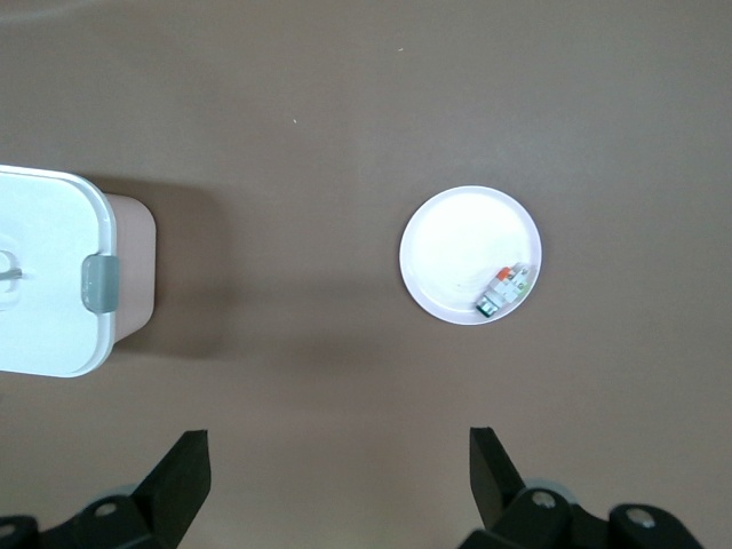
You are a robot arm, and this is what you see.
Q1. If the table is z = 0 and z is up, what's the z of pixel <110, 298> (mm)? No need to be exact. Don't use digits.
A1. one hundred fifty millimetres

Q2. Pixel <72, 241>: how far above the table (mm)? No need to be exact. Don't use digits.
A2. one hundred fifty-four millimetres

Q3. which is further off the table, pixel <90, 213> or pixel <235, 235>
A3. pixel <90, 213>

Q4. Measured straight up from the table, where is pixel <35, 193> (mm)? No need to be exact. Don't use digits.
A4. one hundred fifty-five millimetres

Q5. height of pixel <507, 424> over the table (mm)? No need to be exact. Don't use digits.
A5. zero millimetres

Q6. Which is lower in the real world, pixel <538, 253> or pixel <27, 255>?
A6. pixel <538, 253>

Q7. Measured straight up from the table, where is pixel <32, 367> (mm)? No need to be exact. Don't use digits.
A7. one hundred forty-nine millimetres

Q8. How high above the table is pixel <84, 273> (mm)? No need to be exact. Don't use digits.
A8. one hundred fifty-six millimetres

